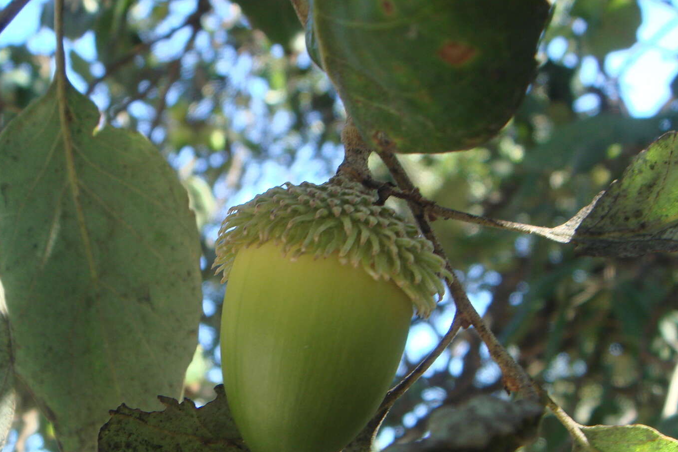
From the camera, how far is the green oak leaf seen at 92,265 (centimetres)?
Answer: 14.6 centimetres
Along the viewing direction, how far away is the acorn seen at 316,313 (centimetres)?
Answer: 11.1 centimetres
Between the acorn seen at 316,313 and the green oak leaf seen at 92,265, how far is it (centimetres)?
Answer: 4.7 centimetres
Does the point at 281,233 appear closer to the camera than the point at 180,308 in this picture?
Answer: Yes
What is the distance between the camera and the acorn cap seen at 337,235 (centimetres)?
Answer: 11.7 centimetres
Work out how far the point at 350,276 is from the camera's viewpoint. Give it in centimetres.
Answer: 11.3 centimetres
